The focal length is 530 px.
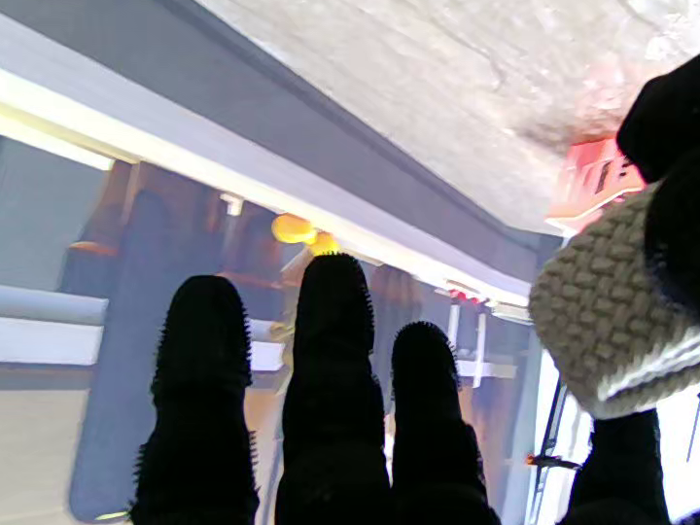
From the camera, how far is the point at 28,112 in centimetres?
35.5

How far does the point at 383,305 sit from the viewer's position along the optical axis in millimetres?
673

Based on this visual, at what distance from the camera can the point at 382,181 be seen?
0.649 metres

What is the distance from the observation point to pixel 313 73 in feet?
1.662

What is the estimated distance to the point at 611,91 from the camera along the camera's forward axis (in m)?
0.360

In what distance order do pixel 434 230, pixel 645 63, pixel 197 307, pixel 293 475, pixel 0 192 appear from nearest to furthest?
pixel 293 475 → pixel 197 307 → pixel 645 63 → pixel 0 192 → pixel 434 230

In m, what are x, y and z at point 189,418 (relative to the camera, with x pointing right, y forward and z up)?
(-0.031, 0.109, -0.031)

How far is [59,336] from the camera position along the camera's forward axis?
0.373 meters

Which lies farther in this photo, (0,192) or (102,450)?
(102,450)

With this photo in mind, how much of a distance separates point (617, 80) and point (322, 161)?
306 millimetres

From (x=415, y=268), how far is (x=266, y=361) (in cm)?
28.1

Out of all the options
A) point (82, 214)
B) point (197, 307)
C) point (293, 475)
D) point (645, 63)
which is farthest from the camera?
point (82, 214)

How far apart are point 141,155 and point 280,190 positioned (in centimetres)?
13.7

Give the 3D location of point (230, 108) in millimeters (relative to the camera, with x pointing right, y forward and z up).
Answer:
(-98, 472, 131)

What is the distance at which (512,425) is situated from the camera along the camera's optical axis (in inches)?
41.35

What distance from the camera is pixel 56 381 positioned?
1.222 feet

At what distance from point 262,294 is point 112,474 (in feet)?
0.603

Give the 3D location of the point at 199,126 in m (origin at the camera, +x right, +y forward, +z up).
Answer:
(-0.117, 0.449, 0.108)

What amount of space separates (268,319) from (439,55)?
0.279 meters

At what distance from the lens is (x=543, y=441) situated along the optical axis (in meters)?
1.091

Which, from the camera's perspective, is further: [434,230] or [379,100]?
[434,230]

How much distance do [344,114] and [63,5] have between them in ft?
0.903

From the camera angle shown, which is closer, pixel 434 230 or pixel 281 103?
pixel 281 103
